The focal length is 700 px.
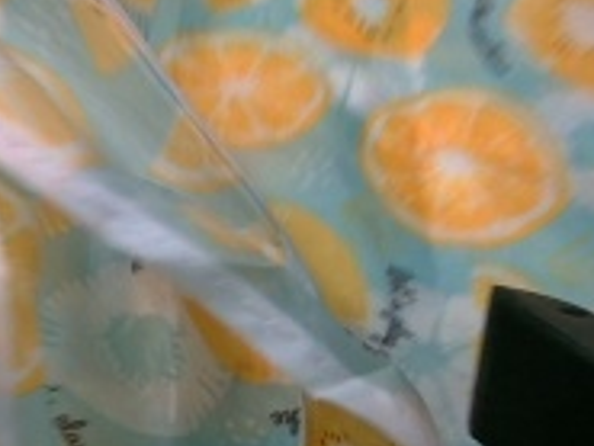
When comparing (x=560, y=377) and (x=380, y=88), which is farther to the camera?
(x=380, y=88)

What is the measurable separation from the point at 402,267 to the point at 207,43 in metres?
0.09

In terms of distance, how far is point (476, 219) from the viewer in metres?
0.19

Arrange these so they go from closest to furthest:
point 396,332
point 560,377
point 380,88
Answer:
point 560,377, point 396,332, point 380,88

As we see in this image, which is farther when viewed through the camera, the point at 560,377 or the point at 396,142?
the point at 396,142

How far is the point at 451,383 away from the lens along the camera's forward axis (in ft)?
0.54

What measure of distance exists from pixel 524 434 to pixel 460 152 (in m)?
0.11

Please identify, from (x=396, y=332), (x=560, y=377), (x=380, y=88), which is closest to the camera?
(x=560, y=377)

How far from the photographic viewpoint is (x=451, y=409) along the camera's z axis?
0.16 meters

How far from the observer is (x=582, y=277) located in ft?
0.60

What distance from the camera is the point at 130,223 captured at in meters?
0.09

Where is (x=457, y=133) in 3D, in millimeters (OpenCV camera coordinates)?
(41, -24, 201)

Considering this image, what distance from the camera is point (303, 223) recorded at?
18.2 cm

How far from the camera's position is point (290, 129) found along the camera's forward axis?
19.8 centimetres

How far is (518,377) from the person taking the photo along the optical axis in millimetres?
96

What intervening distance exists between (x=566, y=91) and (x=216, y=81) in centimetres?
9.6

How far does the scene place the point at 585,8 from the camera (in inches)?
9.13

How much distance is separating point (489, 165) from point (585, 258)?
0.107 ft

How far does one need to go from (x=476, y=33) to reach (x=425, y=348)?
0.331ft

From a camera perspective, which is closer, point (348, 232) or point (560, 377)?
point (560, 377)

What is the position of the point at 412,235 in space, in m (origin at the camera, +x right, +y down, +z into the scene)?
(0.028, 0.003, 0.184)

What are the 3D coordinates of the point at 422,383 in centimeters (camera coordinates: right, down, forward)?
(2.7, 3.6, 16.1)
